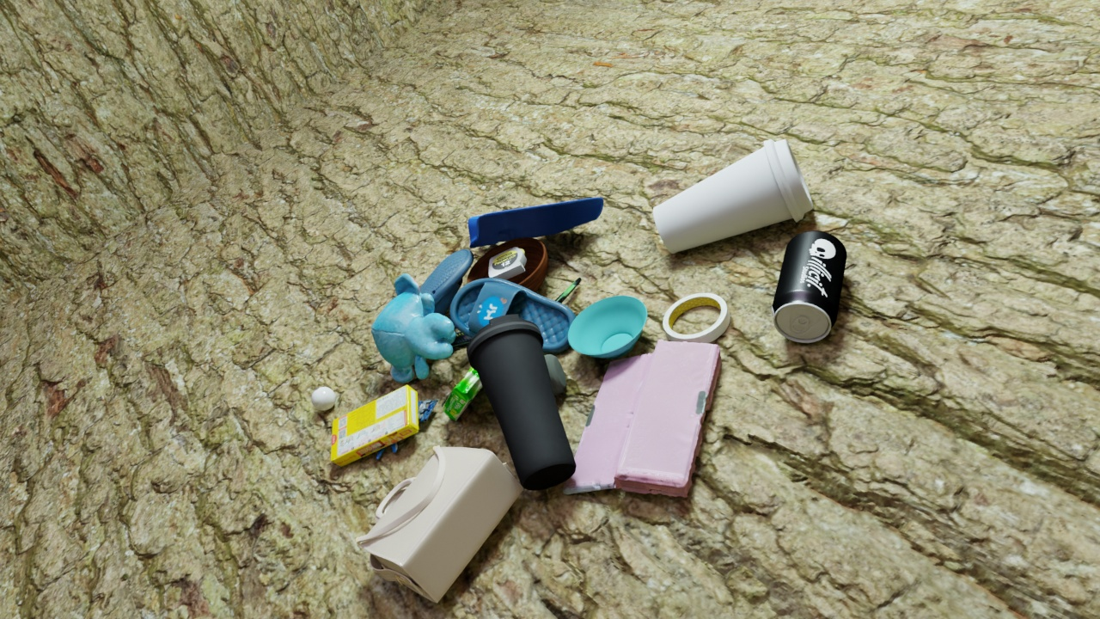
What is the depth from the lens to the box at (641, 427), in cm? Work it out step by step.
Edges: (663, 340), (664, 495)
Real size across the line of sight ≈ 19.9 cm
Size in pixels = sqrt((664 - 663)^2 + (495 - 340)^2) = 155 px
Focal length ≈ 790 px
Depth = focal length * real size / size in pixels = 790 * 19.9 / 155 = 101.4 cm
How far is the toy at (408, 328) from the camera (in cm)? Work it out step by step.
Edges: (394, 285), (453, 349)
Real size across the line of sight ≈ 14.1 cm
Size in pixels = sqrt((453 - 394)^2 + (349 - 285)^2) = 87 px
Depth = focal length * real size / size in pixels = 790 * 14.1 / 87 = 128.0 cm
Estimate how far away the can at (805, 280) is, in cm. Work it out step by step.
Edges: (818, 231), (799, 343)
Real size across the line of sight ≈ 15.0 cm
Size in pixels = sqrt((818 - 799)^2 + (343 - 231)^2) = 114 px
Depth = focal length * real size / size in pixels = 790 * 15.0 / 114 = 103.9 cm
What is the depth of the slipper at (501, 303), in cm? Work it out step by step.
Edges: (450, 311), (574, 318)
Real size across the line of sight ≈ 19.4 cm
Size in pixels = sqrt((574 - 450)^2 + (318 - 311)^2) = 124 px
Depth = focal length * real size / size in pixels = 790 * 19.4 / 124 = 123.6 cm
